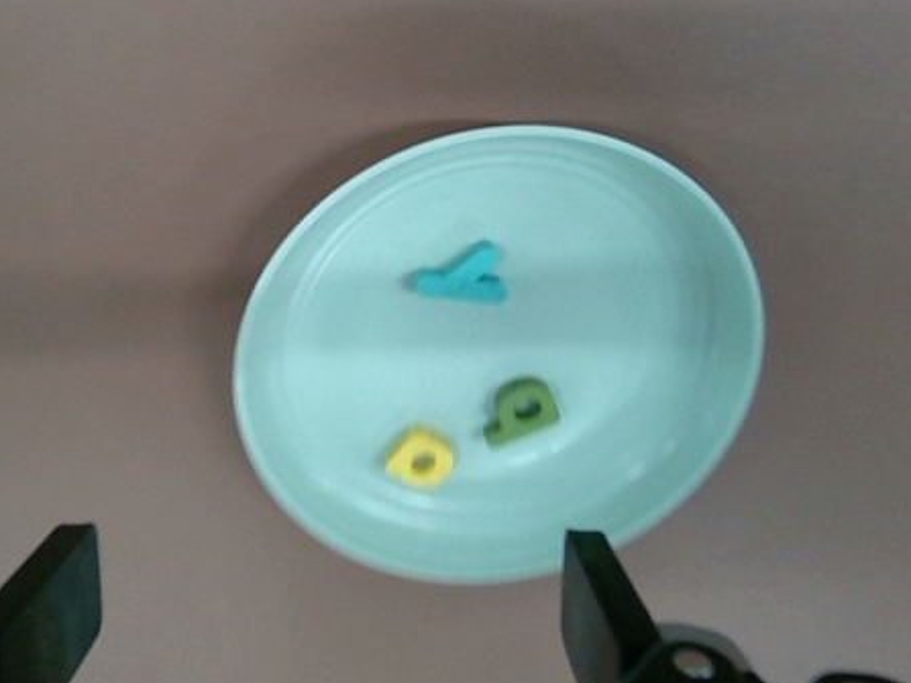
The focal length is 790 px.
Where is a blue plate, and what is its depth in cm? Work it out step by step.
Pixel: (600, 276)
Edges: (249, 455), (744, 251)
Size in pixels = √((744 − 249)² + (455 − 251)²) = 535 px
Physical size ≈ 19.6 cm
Distance = focal length × physical size ÷ size in pixels = 790 × 19.6 ÷ 535 = 28.9 cm
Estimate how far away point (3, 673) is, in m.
0.11
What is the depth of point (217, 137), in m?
0.27
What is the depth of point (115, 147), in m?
0.27
